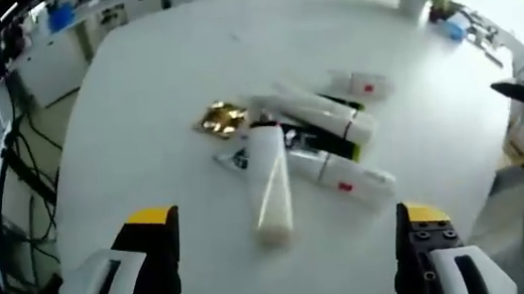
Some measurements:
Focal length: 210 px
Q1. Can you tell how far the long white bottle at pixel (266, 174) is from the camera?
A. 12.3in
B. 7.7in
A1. B. 7.7in

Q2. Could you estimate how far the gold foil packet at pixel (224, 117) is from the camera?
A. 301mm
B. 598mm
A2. A. 301mm

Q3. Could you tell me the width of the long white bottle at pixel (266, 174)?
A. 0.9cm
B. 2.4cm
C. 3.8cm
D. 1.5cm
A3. C. 3.8cm

